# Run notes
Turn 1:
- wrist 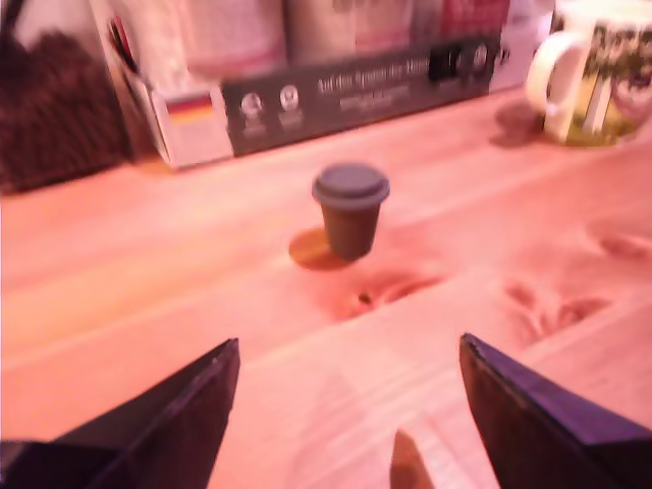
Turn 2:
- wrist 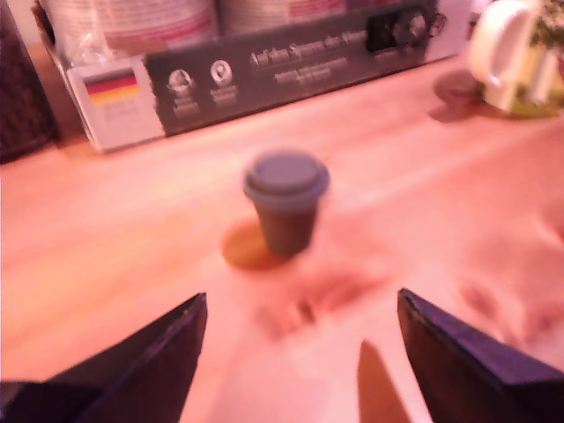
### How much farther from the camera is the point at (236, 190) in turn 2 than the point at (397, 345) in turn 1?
1.1 in

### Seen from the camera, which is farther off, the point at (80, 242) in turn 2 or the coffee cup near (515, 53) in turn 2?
The coffee cup near (515, 53) in turn 2

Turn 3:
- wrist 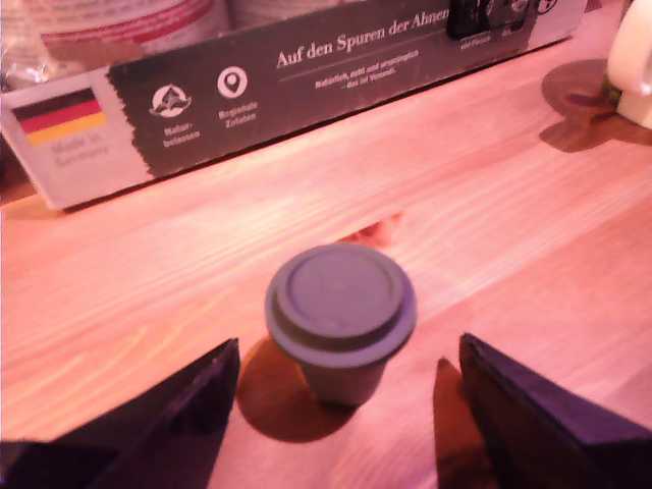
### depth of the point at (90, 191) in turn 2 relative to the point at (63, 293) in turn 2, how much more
Roughly 2.0 in

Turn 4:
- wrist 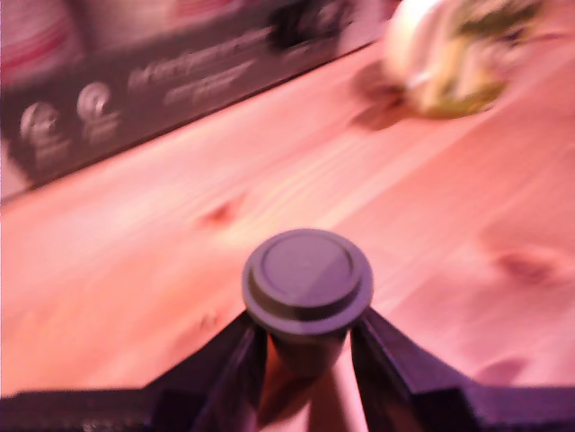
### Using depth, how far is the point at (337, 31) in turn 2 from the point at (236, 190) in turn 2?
Roughly 5.3 in

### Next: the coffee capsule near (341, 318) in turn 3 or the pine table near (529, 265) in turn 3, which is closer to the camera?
The coffee capsule

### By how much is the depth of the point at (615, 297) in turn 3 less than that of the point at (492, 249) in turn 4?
1.0 in

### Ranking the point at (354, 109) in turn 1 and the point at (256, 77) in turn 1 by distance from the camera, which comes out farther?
The point at (354, 109) in turn 1

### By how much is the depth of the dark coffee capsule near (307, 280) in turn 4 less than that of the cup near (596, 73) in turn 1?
7.1 in

